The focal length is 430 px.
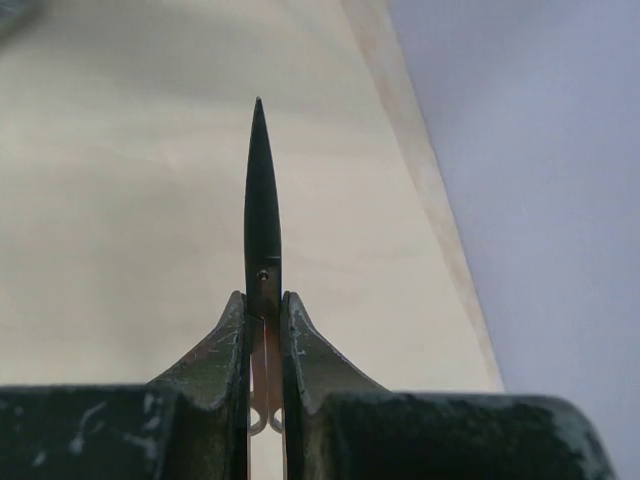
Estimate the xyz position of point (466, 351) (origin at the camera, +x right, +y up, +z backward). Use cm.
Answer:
(16.5, -12.7, -50.7)

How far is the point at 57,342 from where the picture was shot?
0.265m

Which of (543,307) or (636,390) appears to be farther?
(543,307)

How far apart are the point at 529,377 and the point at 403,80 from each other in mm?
415

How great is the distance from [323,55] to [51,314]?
41.3cm

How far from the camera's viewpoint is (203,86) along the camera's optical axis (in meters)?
0.400

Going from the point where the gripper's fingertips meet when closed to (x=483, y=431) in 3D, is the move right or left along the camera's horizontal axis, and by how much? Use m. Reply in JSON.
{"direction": "right", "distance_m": 0.029}

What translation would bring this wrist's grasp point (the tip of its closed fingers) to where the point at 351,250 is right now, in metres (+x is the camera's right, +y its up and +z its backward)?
(0.048, 0.011, -0.302)

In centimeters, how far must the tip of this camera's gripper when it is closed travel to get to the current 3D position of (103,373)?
19.3

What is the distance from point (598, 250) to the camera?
0.462 metres

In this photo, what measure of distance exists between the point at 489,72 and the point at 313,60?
0.712 ft

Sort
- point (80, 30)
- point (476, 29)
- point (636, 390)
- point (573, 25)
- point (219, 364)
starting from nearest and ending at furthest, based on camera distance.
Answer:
1. point (219, 364)
2. point (80, 30)
3. point (636, 390)
4. point (573, 25)
5. point (476, 29)

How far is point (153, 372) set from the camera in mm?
296

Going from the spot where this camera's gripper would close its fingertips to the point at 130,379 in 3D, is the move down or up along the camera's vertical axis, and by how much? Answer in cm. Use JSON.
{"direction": "down", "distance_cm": 7.3}

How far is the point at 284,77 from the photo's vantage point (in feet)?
1.543

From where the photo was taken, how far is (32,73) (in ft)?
1.007

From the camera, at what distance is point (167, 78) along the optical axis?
378 millimetres

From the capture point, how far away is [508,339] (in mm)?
539

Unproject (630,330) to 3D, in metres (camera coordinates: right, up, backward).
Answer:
(0.300, -0.088, -0.443)

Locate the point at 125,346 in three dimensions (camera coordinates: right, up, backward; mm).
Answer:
(-136, -74, -290)

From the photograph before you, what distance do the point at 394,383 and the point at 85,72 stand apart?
39.2 cm

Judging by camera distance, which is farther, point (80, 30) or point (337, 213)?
point (337, 213)

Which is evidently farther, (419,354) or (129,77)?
(419,354)

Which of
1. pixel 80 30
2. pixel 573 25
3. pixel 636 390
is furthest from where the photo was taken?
pixel 573 25

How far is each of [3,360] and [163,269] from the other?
11.8cm

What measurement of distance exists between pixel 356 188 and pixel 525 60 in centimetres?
24.5

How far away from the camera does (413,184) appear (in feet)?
1.811
